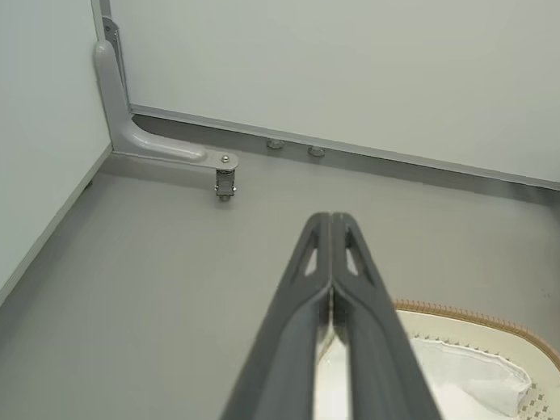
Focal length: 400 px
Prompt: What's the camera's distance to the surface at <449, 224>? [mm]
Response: The surface at <449, 224> sits about 766 mm away.

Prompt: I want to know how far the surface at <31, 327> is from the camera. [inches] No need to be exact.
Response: I'd say 21 in.

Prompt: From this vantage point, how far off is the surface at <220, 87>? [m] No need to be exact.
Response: About 0.73 m from the camera.

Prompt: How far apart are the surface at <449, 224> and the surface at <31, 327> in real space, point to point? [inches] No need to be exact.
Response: Roughly 28 in in a straight line.

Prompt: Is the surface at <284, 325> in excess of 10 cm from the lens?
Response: No.

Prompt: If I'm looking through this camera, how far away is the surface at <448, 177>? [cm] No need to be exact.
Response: It's roughly 88 cm from the lens.

